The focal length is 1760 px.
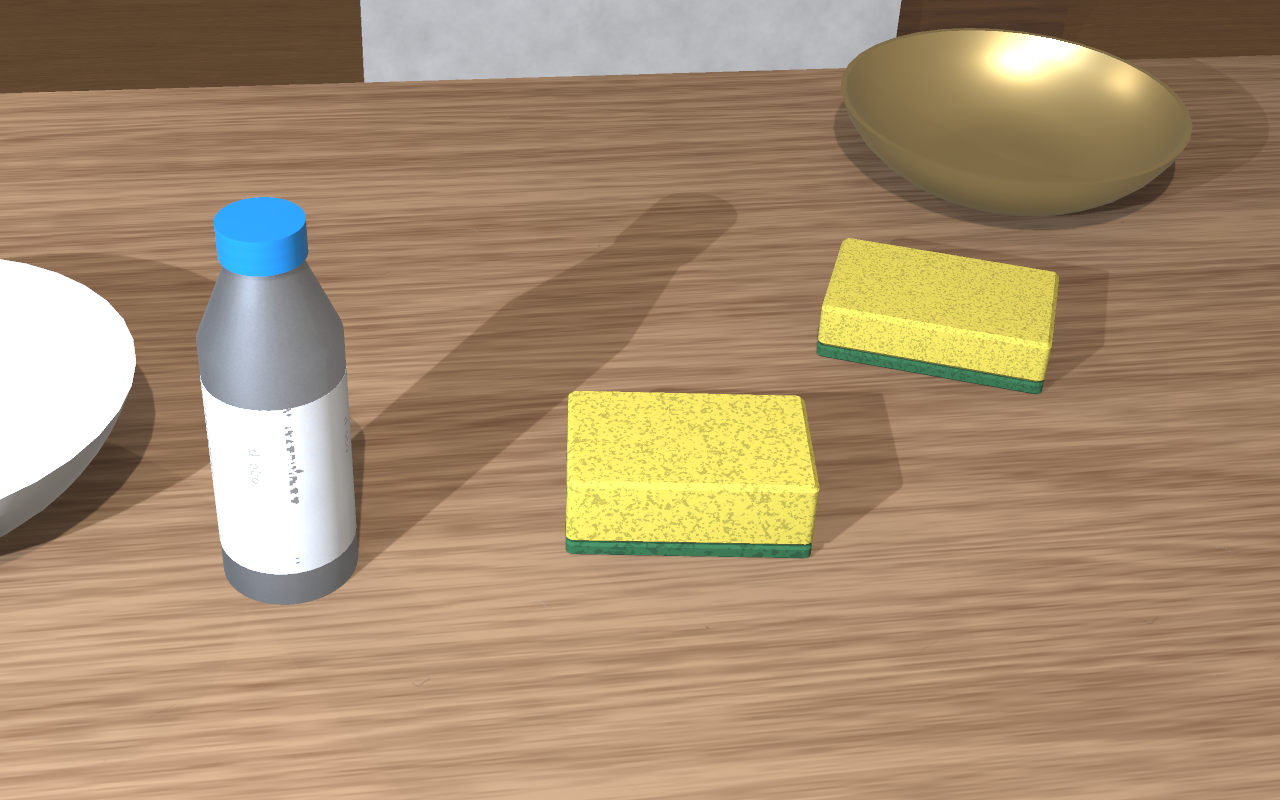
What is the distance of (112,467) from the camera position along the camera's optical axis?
0.710 metres

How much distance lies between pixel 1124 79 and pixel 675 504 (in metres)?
0.449

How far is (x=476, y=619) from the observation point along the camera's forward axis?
64.8 cm

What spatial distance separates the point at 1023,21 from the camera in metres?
2.448

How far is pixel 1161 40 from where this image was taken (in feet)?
8.549

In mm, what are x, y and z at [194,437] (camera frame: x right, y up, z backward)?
(-184, -16, -729)

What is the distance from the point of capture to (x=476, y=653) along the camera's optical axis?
0.634 meters

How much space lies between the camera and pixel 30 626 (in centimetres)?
63.4

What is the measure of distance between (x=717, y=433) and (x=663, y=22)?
5.228ft

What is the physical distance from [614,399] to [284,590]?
15.1cm

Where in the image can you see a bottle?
[276,410]

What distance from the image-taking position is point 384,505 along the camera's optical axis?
2.292 feet

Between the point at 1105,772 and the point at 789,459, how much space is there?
164 mm

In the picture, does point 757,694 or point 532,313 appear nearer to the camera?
point 757,694

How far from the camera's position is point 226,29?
2486 millimetres

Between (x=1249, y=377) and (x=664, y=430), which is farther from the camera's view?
(x=1249, y=377)

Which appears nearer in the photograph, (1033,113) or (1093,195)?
(1093,195)

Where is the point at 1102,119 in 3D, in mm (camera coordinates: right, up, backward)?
(255, 154, -969)
